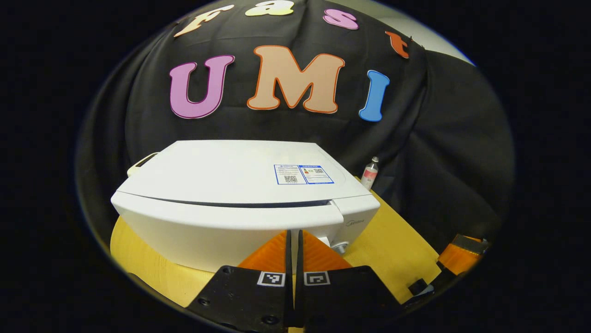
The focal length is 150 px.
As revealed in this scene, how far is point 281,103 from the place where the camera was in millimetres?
502

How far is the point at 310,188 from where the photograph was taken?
187 millimetres

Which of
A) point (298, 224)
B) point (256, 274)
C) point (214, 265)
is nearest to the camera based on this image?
point (256, 274)

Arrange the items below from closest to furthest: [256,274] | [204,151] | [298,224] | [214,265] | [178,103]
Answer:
[256,274], [298,224], [214,265], [204,151], [178,103]

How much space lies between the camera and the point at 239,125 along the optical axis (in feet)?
1.709

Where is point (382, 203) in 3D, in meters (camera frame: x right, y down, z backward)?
(0.364, 0.159, -0.525)

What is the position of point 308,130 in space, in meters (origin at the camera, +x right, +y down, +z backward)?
(0.053, -0.182, -0.579)

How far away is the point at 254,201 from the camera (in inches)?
5.93

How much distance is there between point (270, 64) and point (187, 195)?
549mm

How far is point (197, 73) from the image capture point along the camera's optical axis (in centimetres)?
36.4

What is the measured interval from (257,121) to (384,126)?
604mm

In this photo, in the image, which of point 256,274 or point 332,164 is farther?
point 332,164

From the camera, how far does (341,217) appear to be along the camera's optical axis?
0.150 metres

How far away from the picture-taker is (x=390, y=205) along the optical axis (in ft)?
2.802

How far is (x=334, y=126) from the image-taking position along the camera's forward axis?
1.934 feet

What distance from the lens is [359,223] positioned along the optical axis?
0.594 feet

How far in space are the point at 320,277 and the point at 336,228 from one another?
0.316 feet

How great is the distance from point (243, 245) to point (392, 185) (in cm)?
96.4

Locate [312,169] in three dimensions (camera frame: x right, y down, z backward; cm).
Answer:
(2.7, 0.0, -23.6)

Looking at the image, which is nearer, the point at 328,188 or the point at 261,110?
the point at 328,188

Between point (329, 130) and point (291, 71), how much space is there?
0.316 metres

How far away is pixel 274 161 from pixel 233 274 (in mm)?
206
